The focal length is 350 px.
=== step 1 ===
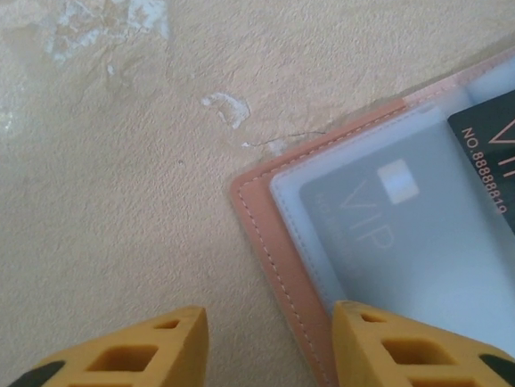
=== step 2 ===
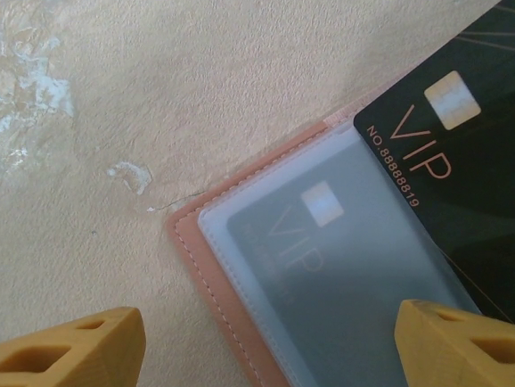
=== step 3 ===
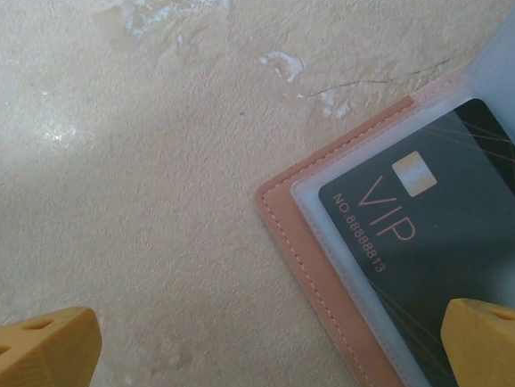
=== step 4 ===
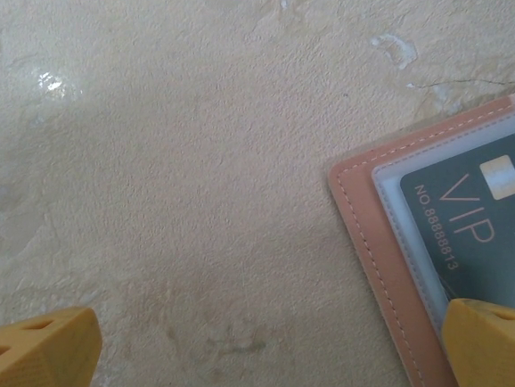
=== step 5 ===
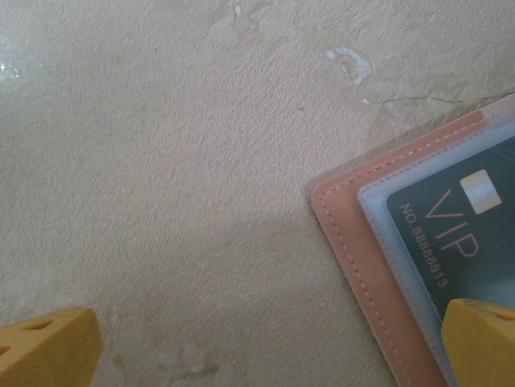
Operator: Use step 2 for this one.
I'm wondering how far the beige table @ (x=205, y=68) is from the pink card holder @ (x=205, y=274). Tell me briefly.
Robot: Looks like 6.6 cm.
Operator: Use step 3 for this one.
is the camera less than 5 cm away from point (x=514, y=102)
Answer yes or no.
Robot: no
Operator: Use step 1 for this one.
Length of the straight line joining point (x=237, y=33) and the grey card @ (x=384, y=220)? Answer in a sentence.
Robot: It's about 7.4 cm.
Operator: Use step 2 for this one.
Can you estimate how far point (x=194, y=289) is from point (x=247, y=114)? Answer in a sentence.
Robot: They're about 5.7 cm apart.
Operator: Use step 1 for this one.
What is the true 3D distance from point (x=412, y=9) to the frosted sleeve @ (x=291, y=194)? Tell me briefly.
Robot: Around 7.2 cm, point to point.
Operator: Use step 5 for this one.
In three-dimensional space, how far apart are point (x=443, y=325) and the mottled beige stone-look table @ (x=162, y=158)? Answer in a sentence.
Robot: I get 9.4 cm.
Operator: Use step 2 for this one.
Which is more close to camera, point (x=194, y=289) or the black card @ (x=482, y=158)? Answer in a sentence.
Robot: The black card @ (x=482, y=158) sits closer.
